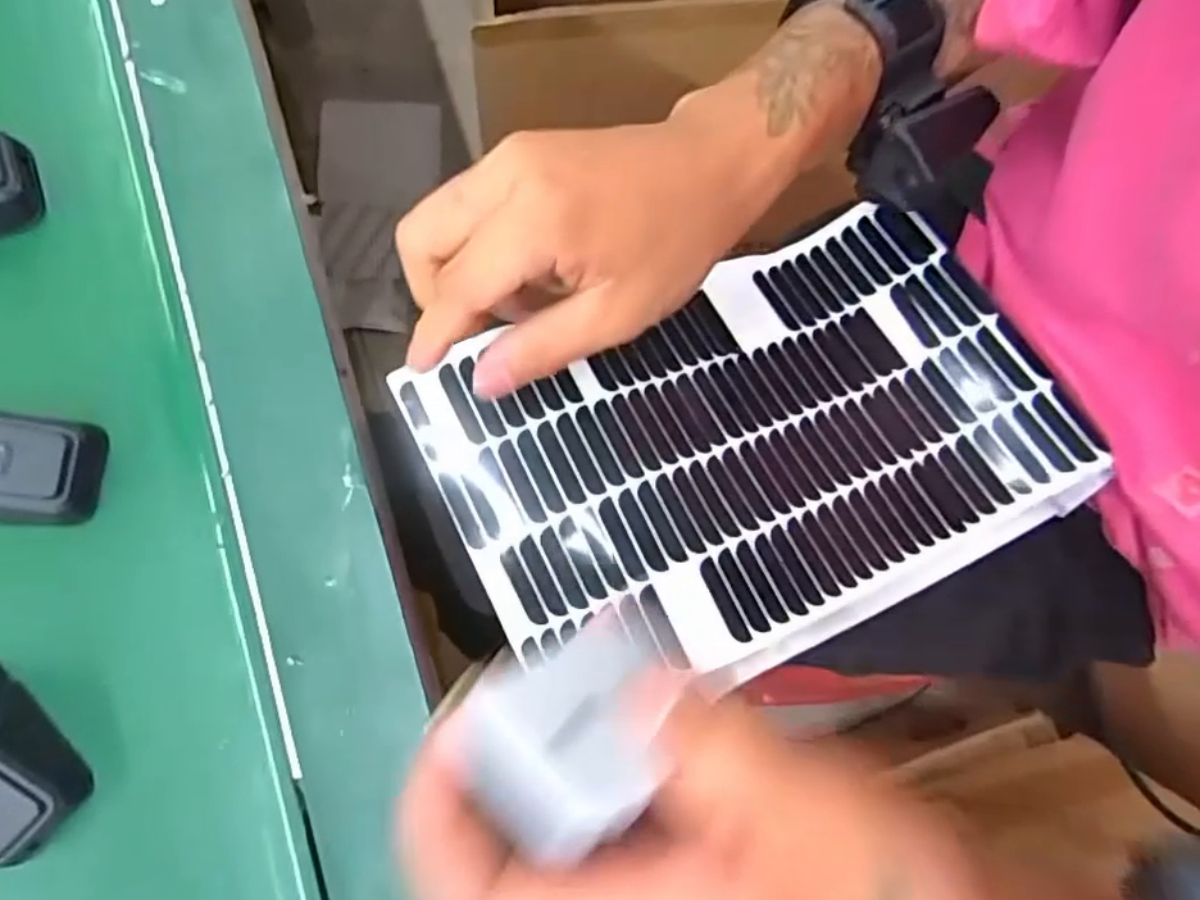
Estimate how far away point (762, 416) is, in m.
0.33
